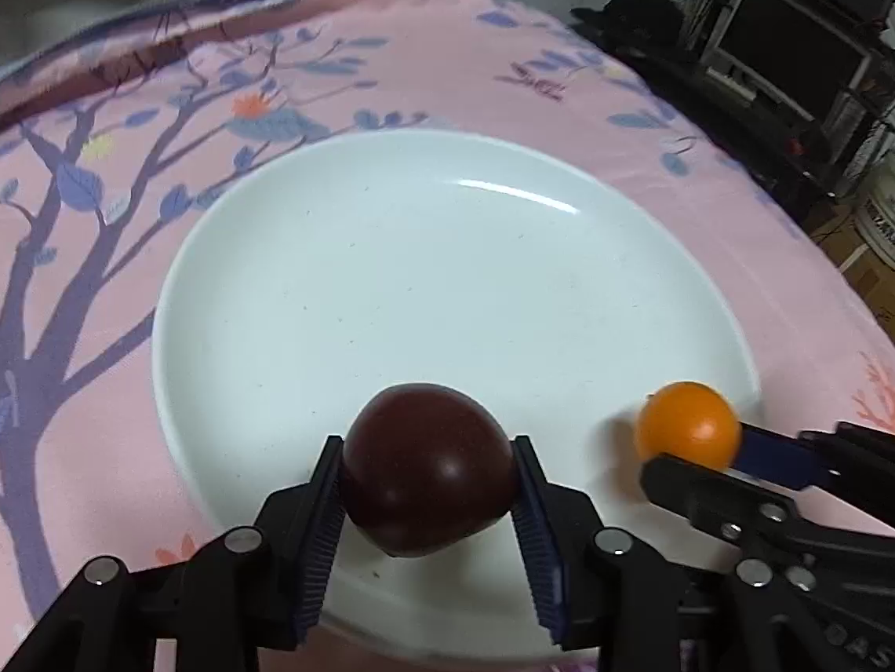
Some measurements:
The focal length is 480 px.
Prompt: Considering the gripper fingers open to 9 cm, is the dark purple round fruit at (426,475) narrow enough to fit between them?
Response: yes

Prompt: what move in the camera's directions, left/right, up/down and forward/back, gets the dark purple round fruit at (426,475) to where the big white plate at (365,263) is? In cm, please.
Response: left 2.9 cm, up 6.2 cm, forward 12.5 cm

